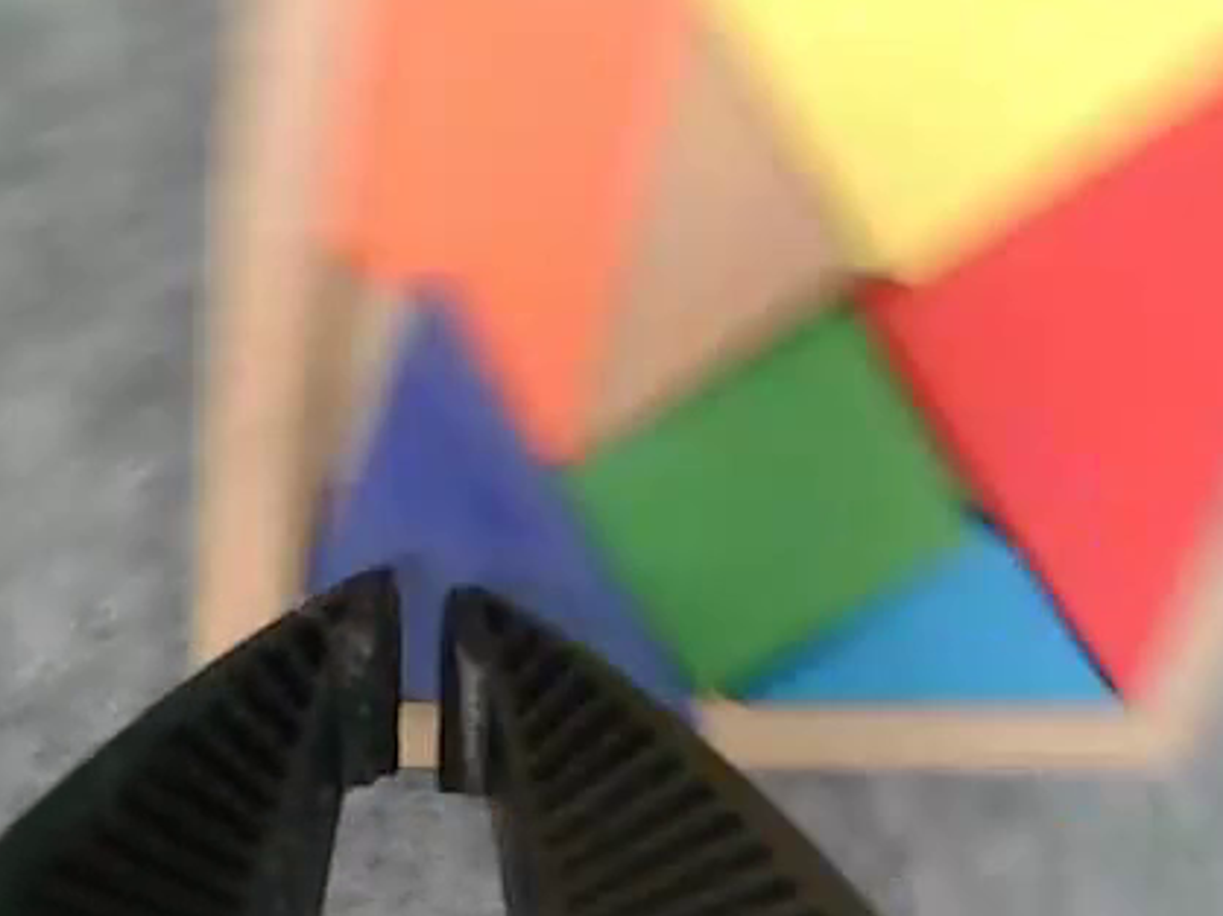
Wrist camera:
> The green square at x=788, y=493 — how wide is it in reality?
4 cm
